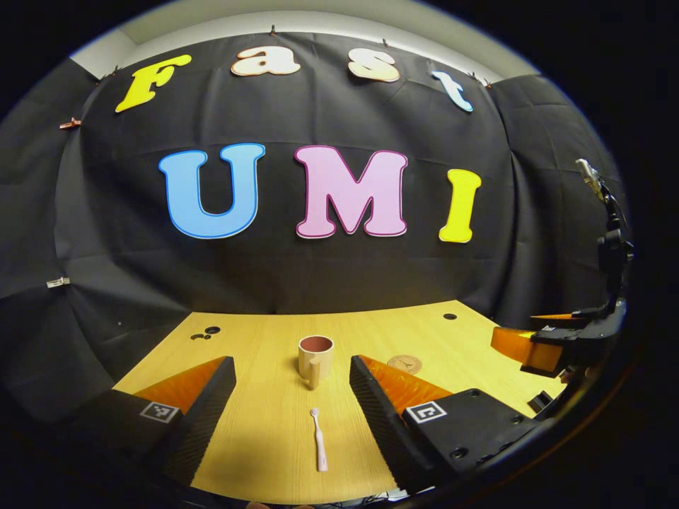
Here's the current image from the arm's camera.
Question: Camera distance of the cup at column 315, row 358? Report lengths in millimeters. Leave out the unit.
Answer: 411

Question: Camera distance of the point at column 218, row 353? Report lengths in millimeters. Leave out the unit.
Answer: 480

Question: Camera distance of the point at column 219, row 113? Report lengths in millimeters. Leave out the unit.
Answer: 489

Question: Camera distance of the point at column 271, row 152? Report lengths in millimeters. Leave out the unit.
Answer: 577

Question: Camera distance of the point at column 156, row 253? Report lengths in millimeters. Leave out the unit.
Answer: 567

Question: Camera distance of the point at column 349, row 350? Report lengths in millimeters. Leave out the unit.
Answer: 567

